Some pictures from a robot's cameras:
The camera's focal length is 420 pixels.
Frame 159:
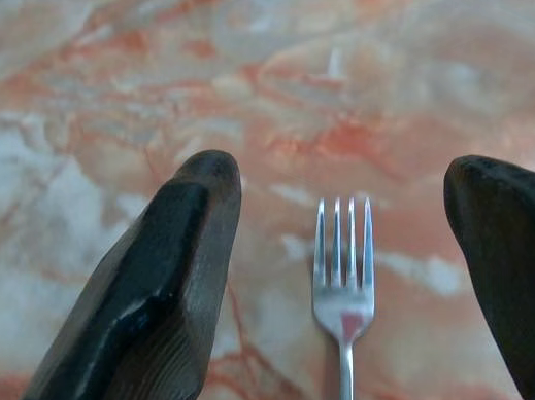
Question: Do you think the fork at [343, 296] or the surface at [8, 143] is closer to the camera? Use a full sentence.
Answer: Of the fork at [343, 296] and the surface at [8, 143], the camera is closer to the fork at [343, 296].

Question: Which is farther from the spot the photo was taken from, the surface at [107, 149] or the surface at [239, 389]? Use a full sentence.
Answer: From the camera's viewpoint, the farther of the surface at [107, 149] and the surface at [239, 389] is the surface at [107, 149].

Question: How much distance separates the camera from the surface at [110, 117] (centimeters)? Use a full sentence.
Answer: The distance between the lens and the surface at [110, 117] is 23.5cm.

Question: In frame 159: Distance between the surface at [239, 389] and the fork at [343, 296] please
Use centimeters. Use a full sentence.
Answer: The real-world distance between the surface at [239, 389] and the fork at [343, 296] is approximately 4.5cm.

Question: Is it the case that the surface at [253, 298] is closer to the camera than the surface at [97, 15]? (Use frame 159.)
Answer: Yes

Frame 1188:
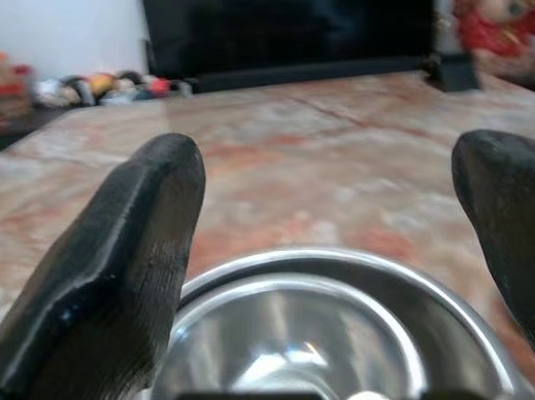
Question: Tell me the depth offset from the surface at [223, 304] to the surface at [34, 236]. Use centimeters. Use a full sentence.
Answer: Compared with the surface at [223, 304], the surface at [34, 236] is farther from the lens by 18.6cm.

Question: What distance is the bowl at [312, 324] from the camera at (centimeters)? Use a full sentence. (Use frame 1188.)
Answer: The camera sees the bowl at [312, 324] at a depth of 20.3cm.

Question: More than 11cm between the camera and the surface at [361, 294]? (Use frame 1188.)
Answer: Yes

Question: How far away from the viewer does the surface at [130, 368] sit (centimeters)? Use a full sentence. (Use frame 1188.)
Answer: The distance between the lens and the surface at [130, 368] is 6.7cm.

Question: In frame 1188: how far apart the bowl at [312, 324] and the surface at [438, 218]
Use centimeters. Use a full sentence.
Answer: Going straight from the bowl at [312, 324] to the surface at [438, 218] covers 21.4cm.

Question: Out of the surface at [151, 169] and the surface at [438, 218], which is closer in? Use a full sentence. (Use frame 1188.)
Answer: From the camera's viewpoint, the closer of the surface at [151, 169] and the surface at [438, 218] is the surface at [151, 169].

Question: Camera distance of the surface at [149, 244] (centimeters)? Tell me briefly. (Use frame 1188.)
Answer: The surface at [149, 244] is at a depth of 6.5cm.

